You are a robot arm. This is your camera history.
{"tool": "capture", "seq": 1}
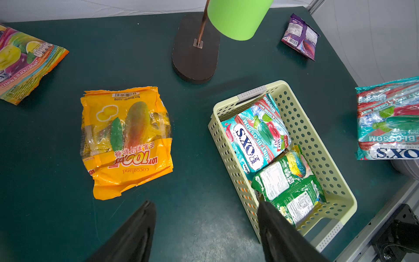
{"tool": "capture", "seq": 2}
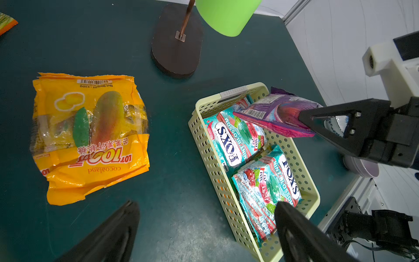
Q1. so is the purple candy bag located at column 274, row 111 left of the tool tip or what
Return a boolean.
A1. false

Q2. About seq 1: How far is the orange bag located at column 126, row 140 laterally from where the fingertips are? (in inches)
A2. left: 5.6

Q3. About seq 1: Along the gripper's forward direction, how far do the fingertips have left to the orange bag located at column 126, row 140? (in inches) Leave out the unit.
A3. 6.2

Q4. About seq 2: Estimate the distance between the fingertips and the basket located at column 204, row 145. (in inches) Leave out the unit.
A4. 7.8

